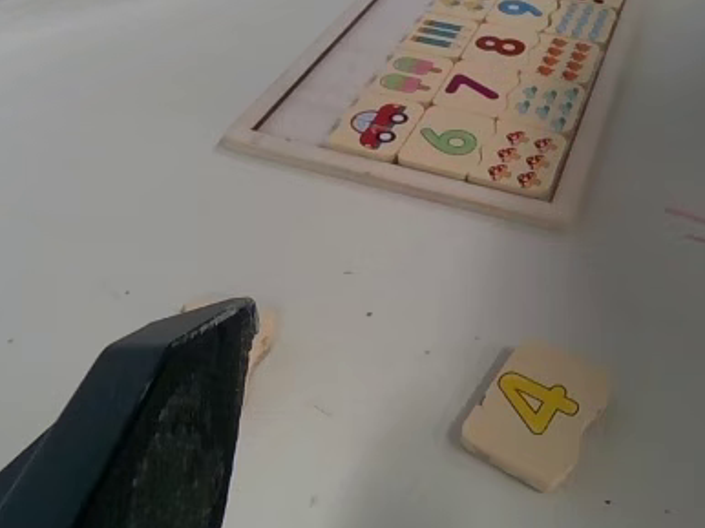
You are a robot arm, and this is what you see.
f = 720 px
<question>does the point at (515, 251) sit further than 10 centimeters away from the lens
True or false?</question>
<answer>true</answer>
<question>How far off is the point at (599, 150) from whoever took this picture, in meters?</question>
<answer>0.258 meters, roughly.</answer>
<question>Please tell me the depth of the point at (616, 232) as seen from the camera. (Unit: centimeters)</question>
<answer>The camera is 22.8 centimeters from the point at (616, 232).</answer>
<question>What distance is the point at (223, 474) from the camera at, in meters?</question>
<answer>0.090 meters.</answer>
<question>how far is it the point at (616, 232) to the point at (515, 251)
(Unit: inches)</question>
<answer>About 1.4 inches, straight-line.</answer>
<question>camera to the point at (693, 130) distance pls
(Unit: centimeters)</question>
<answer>It's about 26.4 centimeters away.</answer>
